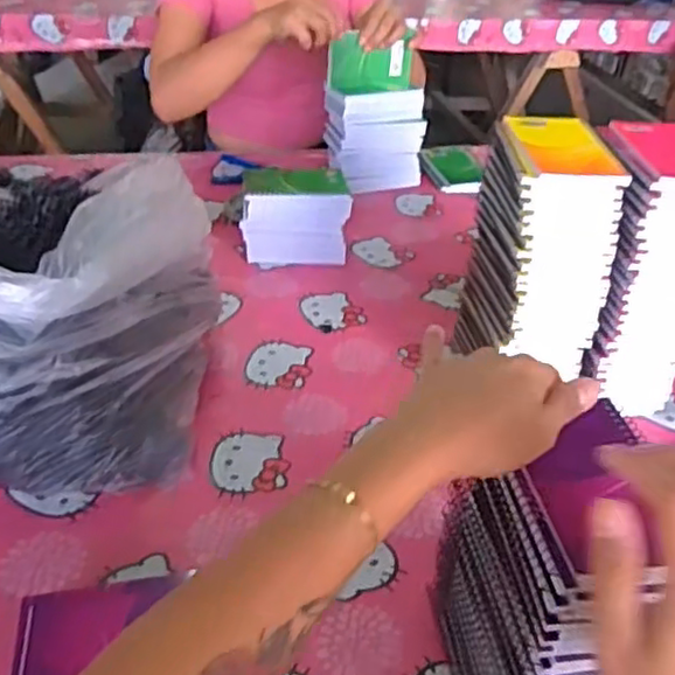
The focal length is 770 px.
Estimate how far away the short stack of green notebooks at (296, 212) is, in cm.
99.1
